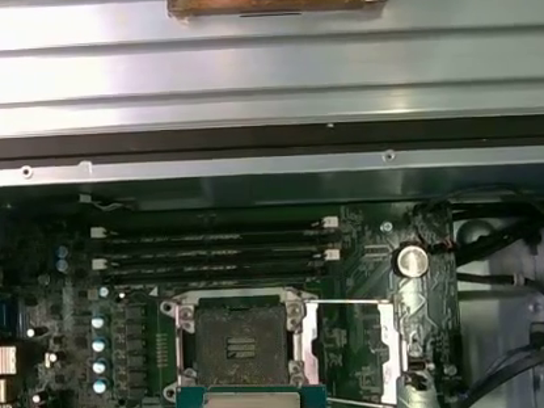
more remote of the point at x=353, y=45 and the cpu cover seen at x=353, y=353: point at x=353, y=45
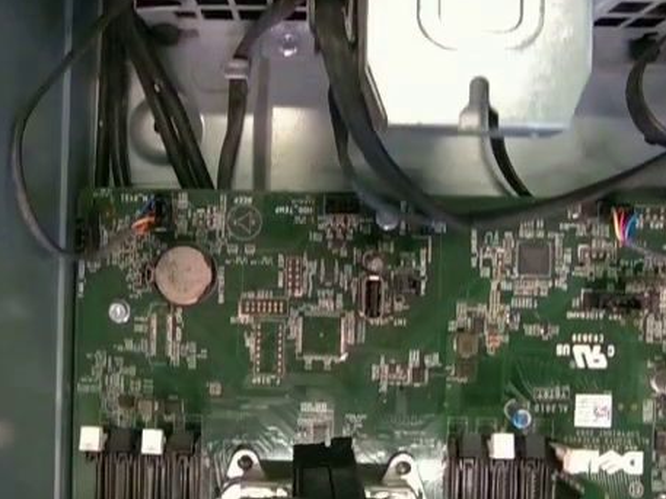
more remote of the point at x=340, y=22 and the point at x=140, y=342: point at x=140, y=342
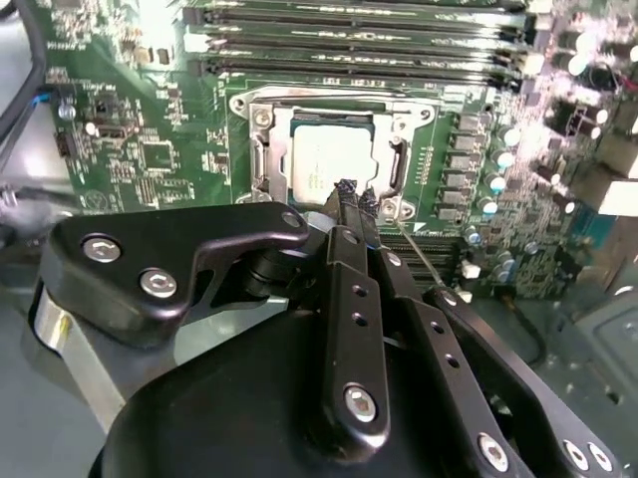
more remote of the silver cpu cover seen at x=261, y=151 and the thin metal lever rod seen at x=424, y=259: thin metal lever rod
